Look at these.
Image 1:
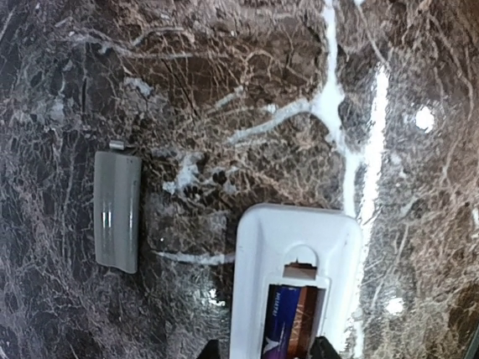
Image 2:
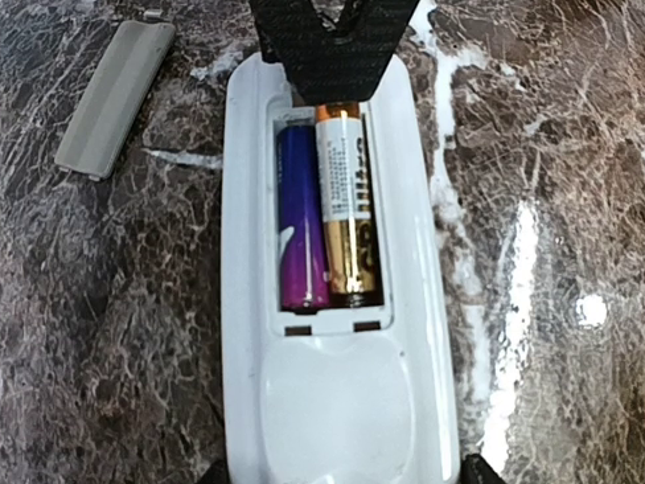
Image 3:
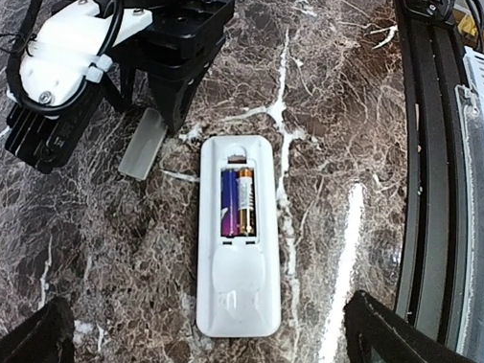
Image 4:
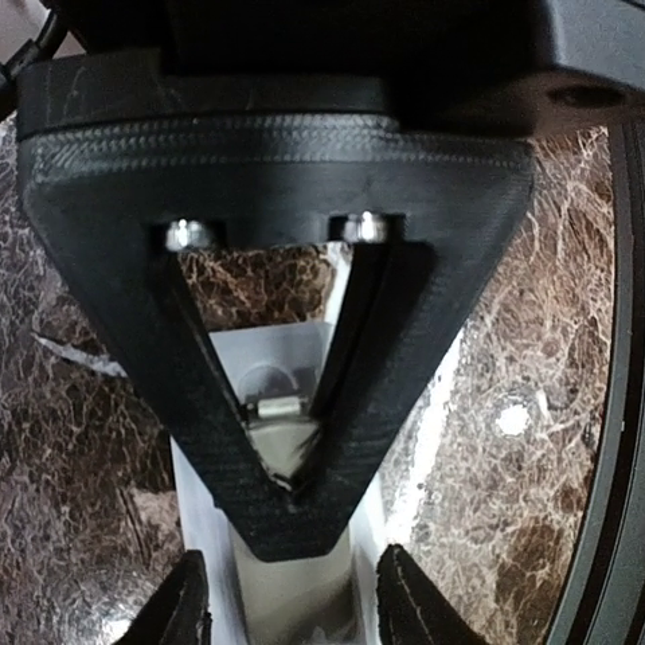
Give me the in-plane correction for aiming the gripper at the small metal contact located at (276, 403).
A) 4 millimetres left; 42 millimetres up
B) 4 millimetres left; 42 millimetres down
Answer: A) 4 millimetres left; 42 millimetres up
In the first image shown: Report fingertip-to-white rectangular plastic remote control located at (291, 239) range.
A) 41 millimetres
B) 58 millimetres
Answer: A) 41 millimetres
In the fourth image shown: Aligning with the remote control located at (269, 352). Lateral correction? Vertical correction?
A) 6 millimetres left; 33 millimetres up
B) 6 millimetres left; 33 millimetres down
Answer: A) 6 millimetres left; 33 millimetres up
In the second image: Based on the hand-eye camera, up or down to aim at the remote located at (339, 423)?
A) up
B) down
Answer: A) up
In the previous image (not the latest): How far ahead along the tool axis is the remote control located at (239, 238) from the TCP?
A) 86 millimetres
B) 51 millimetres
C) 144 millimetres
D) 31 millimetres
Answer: A) 86 millimetres
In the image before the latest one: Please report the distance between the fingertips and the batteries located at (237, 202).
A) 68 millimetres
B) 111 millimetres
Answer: B) 111 millimetres
